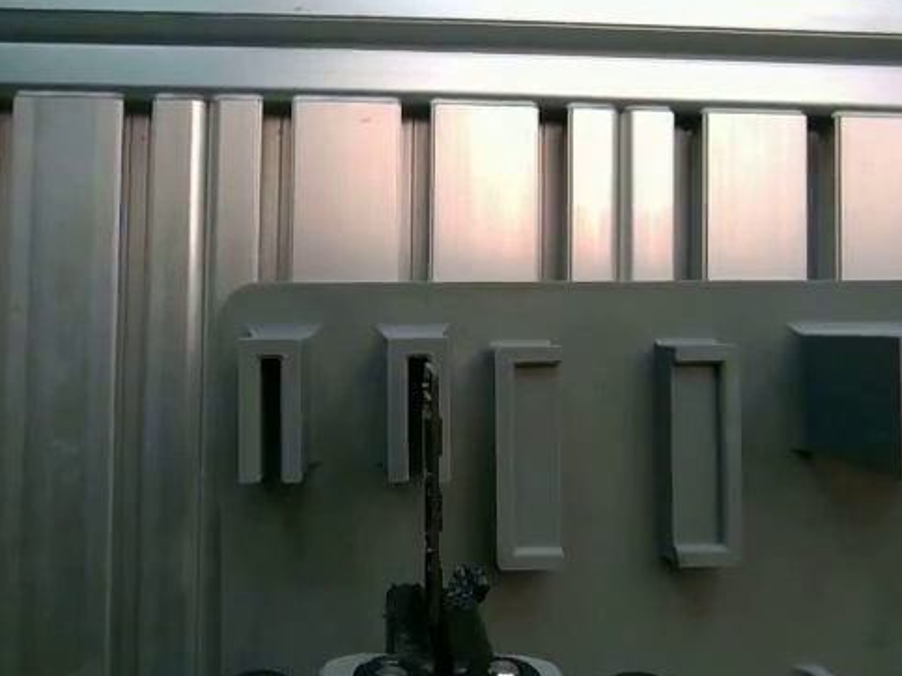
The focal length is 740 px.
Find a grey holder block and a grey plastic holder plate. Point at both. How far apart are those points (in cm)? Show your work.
Grey holder block: at (701, 456), depth ≈ 19.5 cm
Grey plastic holder plate: at (841, 577), depth ≈ 20.4 cm
Gap in the image plane ≈ 5.7 cm
Depth gap = 20.4 − 19.5 = 0.9 cm
Straight-line distance = √(gap in the image plane² + depth gap²) = √(5.7² + 0.9²) = 5.8 cm
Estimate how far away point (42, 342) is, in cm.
20.6
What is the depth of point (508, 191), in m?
0.210
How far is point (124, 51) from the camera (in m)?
0.208
